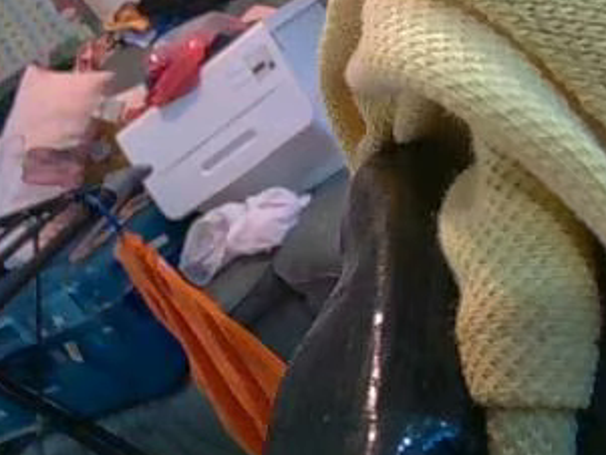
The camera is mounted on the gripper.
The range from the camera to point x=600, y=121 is 0.059 meters.
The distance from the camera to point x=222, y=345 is 0.973 meters.
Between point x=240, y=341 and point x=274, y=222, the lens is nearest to point x=240, y=341.
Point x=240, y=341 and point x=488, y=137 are 0.919 meters apart.
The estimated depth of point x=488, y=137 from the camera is 0.063 meters.
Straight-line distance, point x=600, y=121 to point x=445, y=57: 0.013 meters.
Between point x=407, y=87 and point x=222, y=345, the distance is 0.919 meters.
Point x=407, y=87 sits 0.070 meters from the camera.
